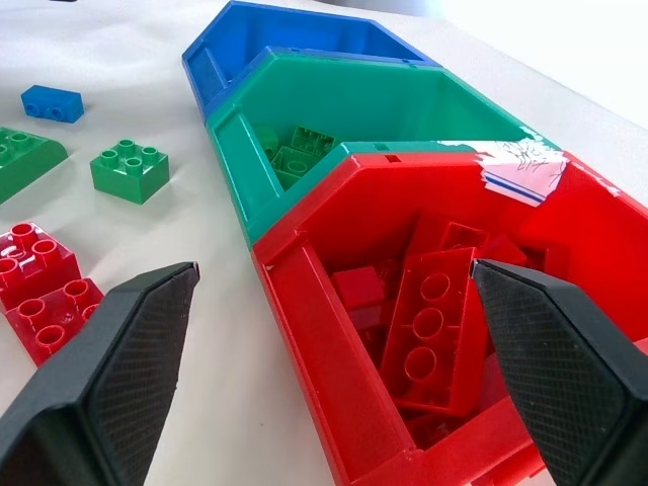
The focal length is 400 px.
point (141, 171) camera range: 23 centimetres
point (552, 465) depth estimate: 7 centimetres
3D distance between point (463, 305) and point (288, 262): 7 centimetres
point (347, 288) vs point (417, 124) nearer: Point (347, 288)
